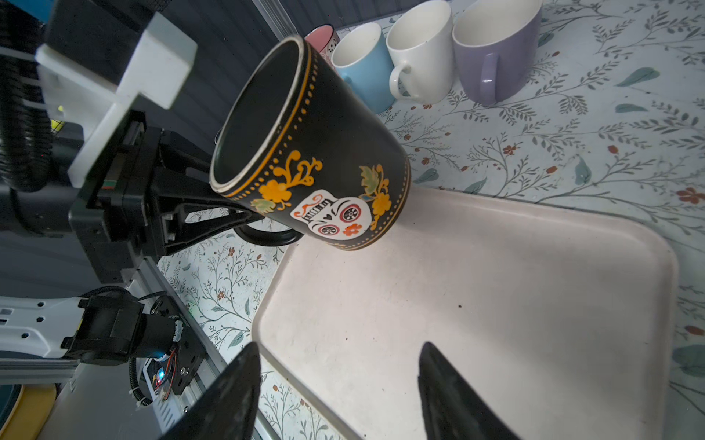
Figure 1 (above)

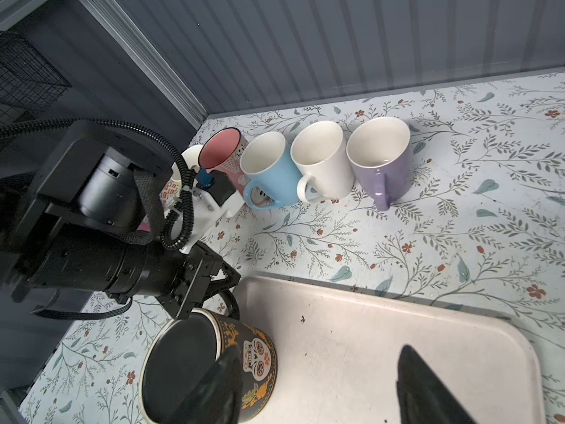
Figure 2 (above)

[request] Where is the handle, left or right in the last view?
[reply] right
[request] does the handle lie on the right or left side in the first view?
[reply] right
